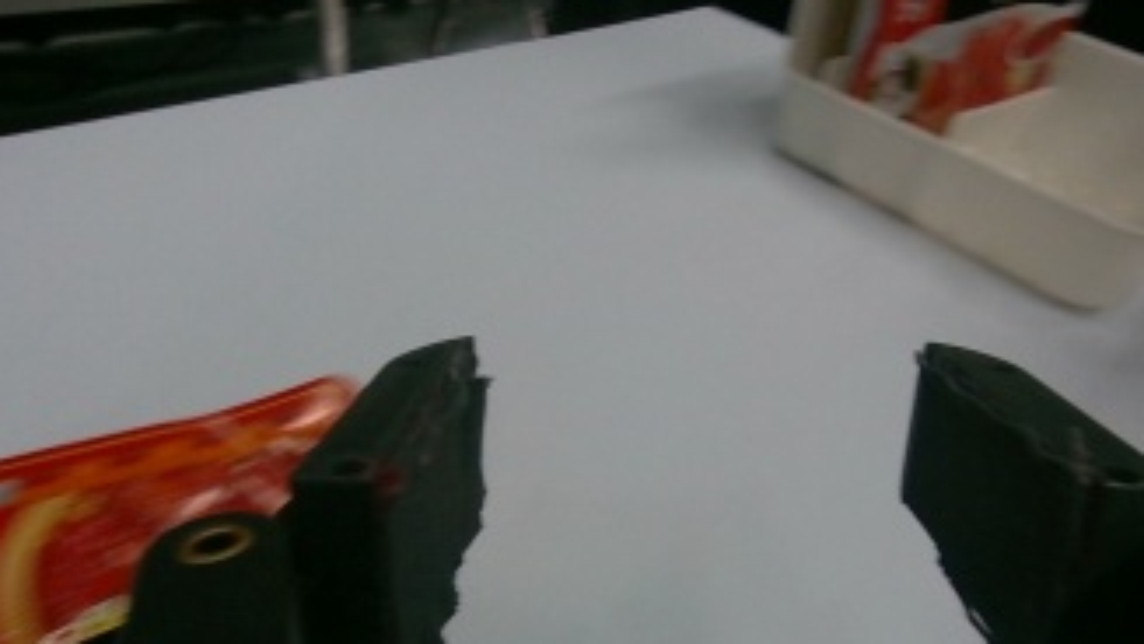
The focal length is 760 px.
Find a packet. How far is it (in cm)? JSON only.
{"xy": [967, 12], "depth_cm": 39.9}
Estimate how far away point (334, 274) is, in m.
0.306
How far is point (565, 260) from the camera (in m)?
0.341
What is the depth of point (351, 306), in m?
0.292
